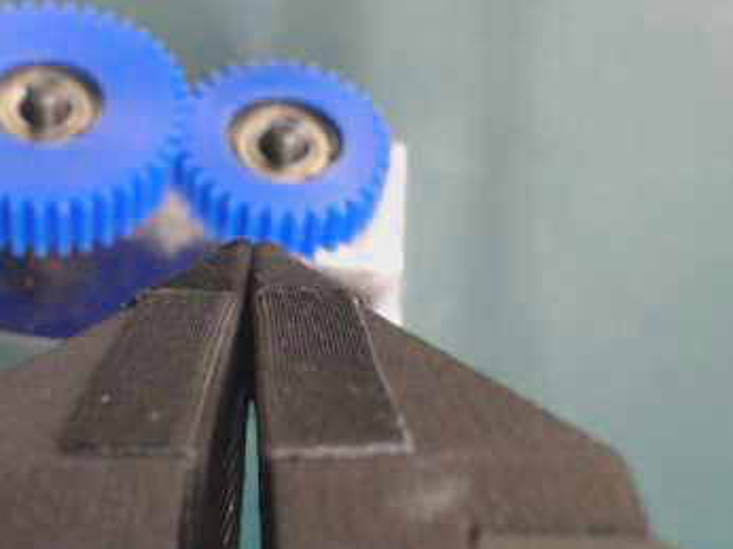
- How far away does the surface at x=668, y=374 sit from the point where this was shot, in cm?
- About 42.8 cm
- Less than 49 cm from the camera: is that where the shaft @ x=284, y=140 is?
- Yep
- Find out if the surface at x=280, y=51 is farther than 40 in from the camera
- Nope
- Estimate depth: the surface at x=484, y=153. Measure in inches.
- About 18.5 in
